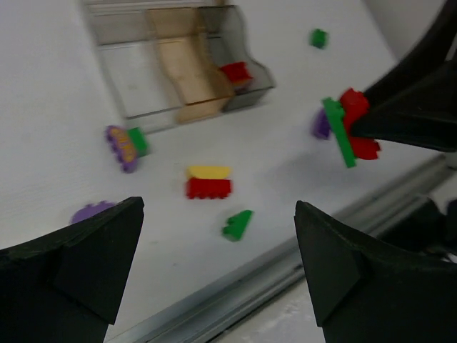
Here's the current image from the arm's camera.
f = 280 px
Prompt: Express, in the camera's frame, the shift needed to bring the green brick at (138, 139) to the location of the yellow plate at (198, 171): left/right, up/down, forward/back. (in cm) Roughly is fine.
Response: Right by 8 cm / down by 4 cm / forward by 2 cm

Prompt: Which one, the purple oval lego at (118, 137) or the purple brick at (321, 125), is closer to the gripper's fingertips?
Response: The purple oval lego

